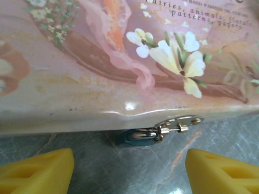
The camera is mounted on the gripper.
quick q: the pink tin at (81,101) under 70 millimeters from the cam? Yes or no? yes
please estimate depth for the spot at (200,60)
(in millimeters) It's roughly 70 millimeters from the lens.
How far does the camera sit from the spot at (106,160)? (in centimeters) Its depth is about 12.5 centimeters.
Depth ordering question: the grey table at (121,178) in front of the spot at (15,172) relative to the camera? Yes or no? no
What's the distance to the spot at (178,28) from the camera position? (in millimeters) Roughly 72 millimeters.
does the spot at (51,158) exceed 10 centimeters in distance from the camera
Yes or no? no
